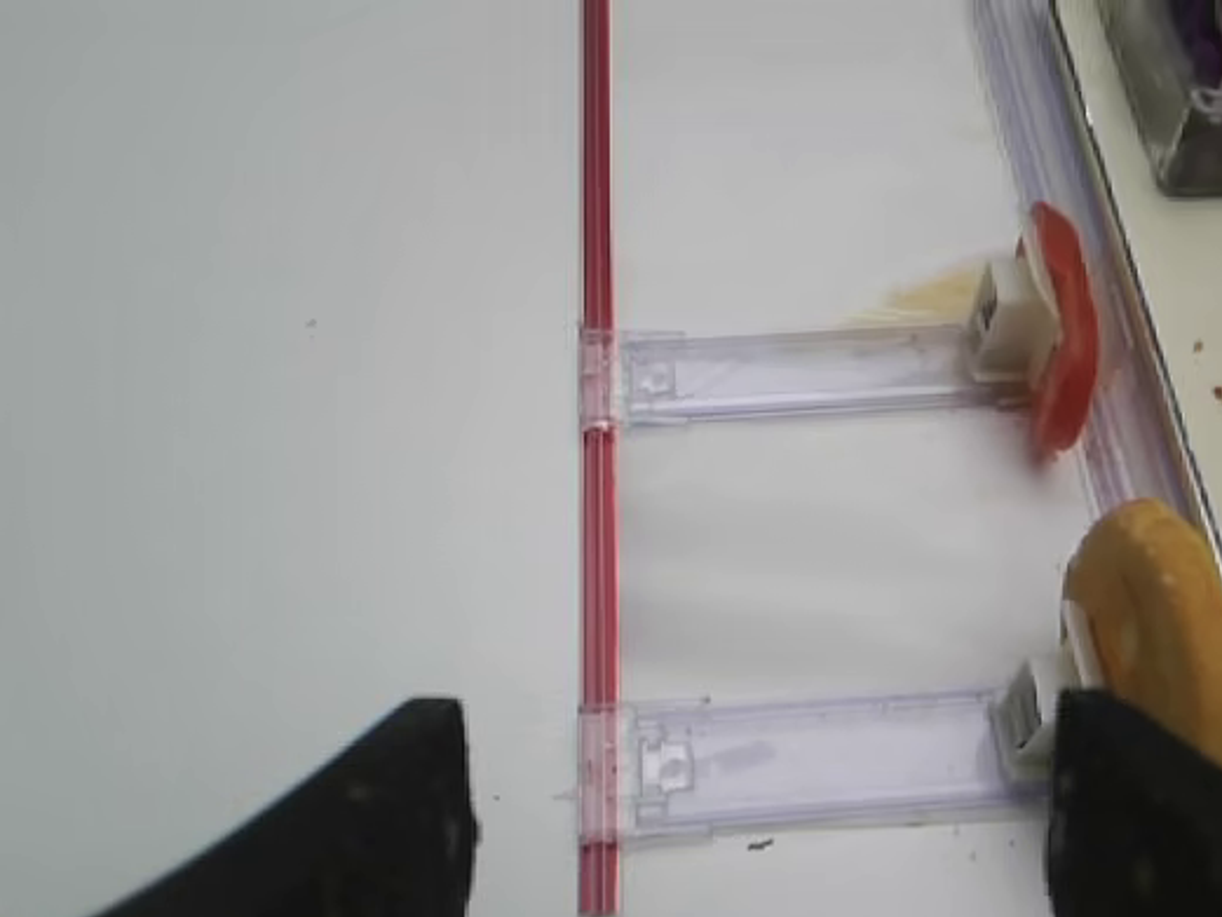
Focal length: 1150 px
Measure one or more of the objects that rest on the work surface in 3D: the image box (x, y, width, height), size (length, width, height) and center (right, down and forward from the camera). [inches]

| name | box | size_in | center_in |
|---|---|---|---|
| red plastic strip | [1030, 202, 70, 255] | [3.0, 0.6, 2.0] | [5.6, -1.4, 14.1] |

